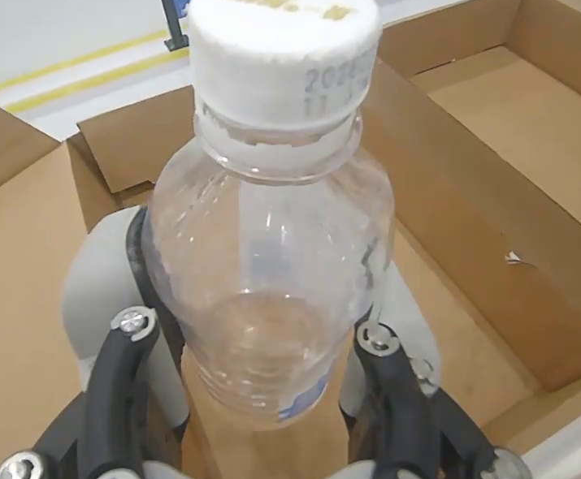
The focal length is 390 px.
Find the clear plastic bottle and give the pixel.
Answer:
(274, 265)

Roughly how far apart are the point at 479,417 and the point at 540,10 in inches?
16.37

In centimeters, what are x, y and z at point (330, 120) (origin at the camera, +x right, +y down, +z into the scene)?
(0.7, -2.1, 7.0)

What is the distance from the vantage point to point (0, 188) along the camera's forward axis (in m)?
0.282

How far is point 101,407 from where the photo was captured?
0.073m

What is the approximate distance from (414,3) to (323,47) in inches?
101.74

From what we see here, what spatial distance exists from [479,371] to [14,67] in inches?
96.24

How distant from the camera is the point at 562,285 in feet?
0.703

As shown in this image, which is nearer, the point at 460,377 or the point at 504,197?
the point at 460,377

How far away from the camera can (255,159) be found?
7.4 centimetres

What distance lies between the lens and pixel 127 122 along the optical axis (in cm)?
30.1

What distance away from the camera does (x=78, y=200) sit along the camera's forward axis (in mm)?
251

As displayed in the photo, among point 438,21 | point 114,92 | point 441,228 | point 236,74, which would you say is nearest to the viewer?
point 236,74

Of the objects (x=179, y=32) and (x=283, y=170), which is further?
(x=179, y=32)

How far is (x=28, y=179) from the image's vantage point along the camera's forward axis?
276mm

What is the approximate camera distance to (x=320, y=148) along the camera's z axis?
0.246 ft

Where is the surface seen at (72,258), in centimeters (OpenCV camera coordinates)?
(-13.4, 1.2, 22.8)

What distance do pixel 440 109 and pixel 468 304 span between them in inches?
5.69
